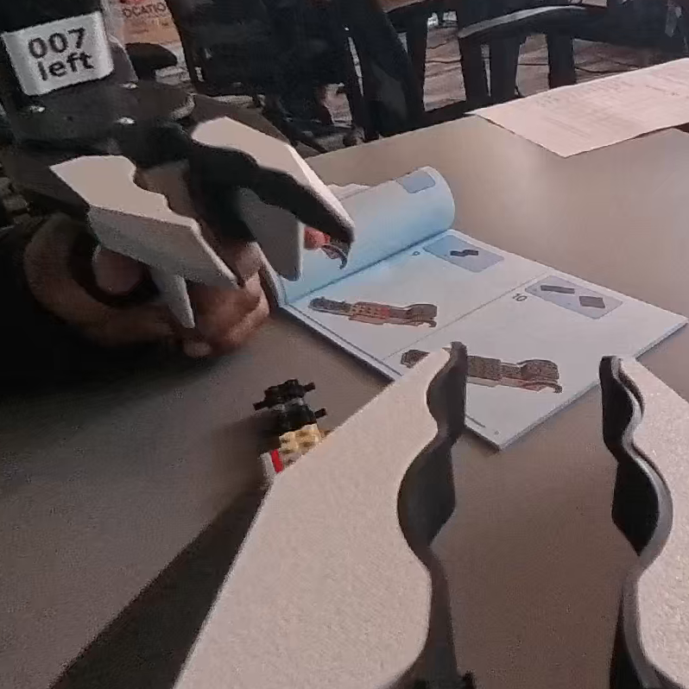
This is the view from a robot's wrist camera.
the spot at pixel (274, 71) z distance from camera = 3514 mm
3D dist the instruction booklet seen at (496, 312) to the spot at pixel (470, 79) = 2501 mm
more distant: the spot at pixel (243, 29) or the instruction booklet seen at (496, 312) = The spot at pixel (243, 29)
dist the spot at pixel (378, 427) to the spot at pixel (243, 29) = 3656 mm
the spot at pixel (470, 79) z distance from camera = 2648 mm
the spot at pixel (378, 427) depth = 110 mm
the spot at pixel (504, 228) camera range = 463 mm
